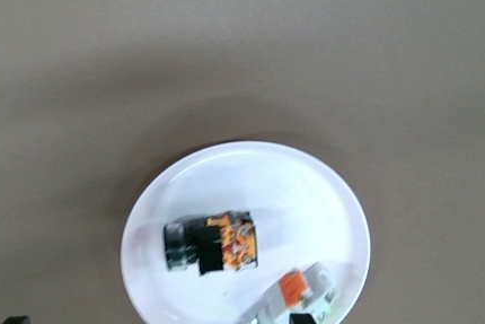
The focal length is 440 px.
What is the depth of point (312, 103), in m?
0.312
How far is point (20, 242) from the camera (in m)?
0.345
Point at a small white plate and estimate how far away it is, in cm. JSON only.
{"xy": [307, 215], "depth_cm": 33.2}
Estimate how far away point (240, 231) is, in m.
0.313
